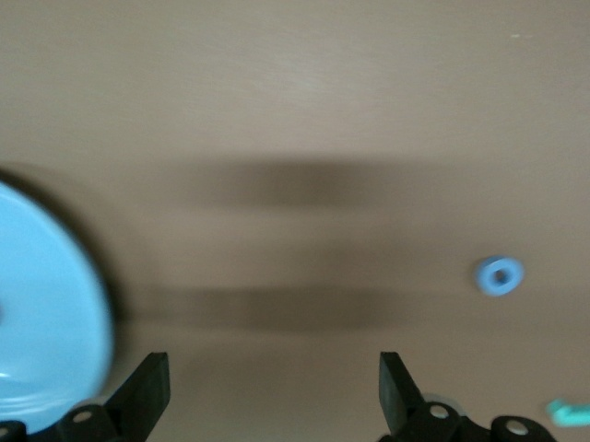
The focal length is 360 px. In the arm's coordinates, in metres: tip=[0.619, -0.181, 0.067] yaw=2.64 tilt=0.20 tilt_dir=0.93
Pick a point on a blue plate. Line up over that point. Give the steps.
Blue plate: pixel (56, 327)
Spot straight below the gripper: (285, 284)
Gap right in the picture ≈ -0.156 m
Gap up in the picture ≈ -0.026 m
Picture right, in the arm's axes = (cos(yaw), sin(yaw)) = (cos(2.64), sin(2.64)) = (-0.877, 0.481)
Picture up, in the arm's axes = (-sin(yaw), cos(yaw)) = (-0.481, -0.877)
Move = gap right × picture right + gap up × picture up = -0.156 × (-0.877, 0.481) + (-0.026) × (-0.481, -0.877) = (0.149, -0.052) m
Goal = tip + move = (0.619, -0.181) + (0.149, -0.052) = (0.768, -0.233) m
Length of the move = √(0.149² + (-0.052)²) = 0.158 m
Lined up already (within 0.02 m)? 0.158 ≥ 0.02, so no
